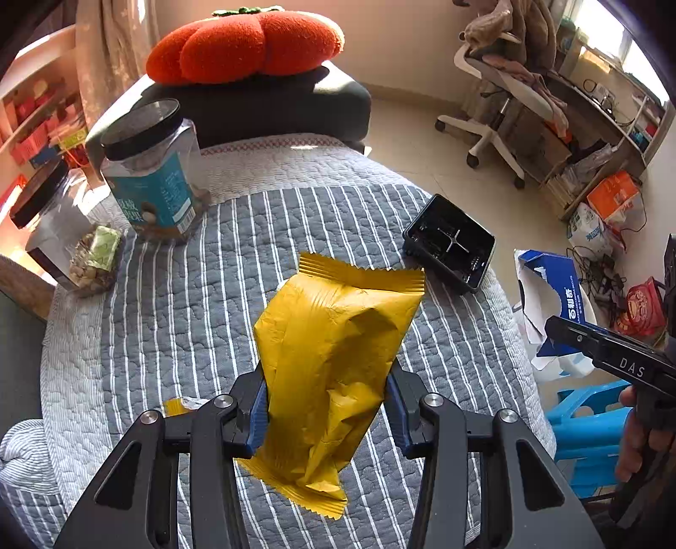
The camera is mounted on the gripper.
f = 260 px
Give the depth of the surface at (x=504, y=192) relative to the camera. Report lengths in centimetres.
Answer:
95.2 centimetres
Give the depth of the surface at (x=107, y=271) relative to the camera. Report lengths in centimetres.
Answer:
22.7 centimetres
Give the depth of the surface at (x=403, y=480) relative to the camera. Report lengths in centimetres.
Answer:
19.1 centimetres
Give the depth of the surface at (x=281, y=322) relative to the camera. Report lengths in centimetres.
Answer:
9.4 centimetres
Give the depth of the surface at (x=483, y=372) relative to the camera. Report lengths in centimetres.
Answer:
25.6 centimetres
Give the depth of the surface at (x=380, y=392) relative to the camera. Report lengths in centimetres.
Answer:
9.3 centimetres
